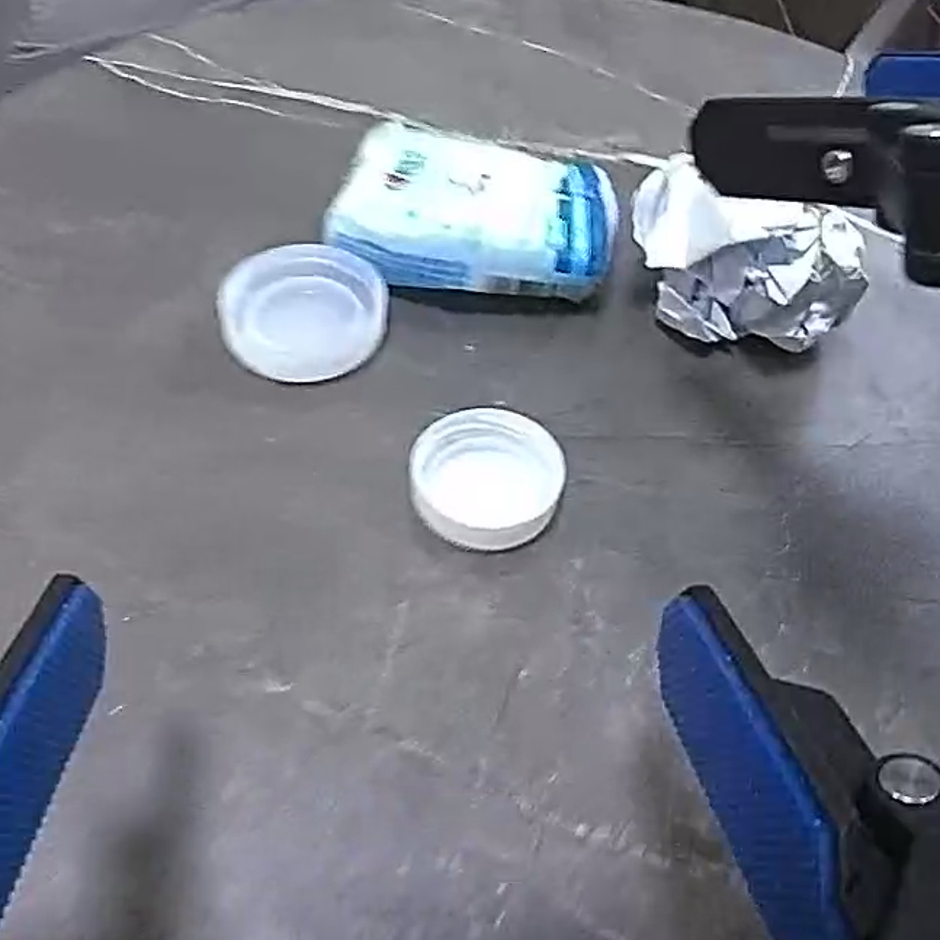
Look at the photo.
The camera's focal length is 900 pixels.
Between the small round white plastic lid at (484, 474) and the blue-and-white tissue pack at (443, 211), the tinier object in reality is the small round white plastic lid.
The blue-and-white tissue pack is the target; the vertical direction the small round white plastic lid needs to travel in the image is up.
